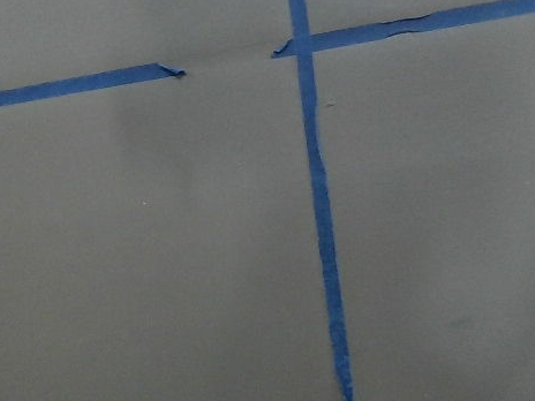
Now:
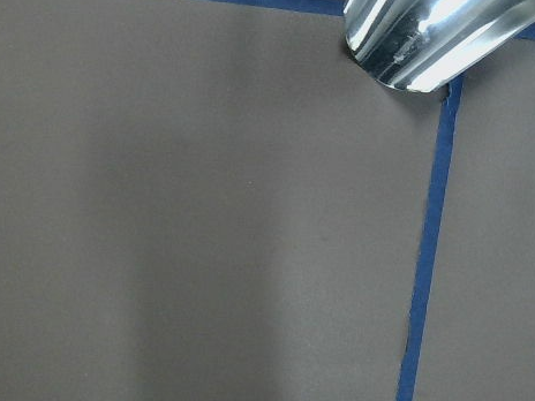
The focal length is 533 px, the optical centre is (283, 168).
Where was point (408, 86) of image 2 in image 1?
out of view
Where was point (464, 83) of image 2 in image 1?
out of view
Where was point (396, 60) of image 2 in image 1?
out of view
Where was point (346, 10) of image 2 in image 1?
out of view
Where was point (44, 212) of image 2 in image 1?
out of view
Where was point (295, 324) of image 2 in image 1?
out of view
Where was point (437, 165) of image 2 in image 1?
out of view
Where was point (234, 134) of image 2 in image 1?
out of view
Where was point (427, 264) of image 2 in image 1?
out of view
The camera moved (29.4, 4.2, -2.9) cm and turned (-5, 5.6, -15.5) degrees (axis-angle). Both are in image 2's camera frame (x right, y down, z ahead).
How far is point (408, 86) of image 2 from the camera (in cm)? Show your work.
Match in image 1: out of view, so can't triangulate
Depth by eye: about 30.6 cm
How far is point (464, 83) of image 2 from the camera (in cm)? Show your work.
Match in image 1: out of view, so can't triangulate
Depth by eye: about 31.5 cm
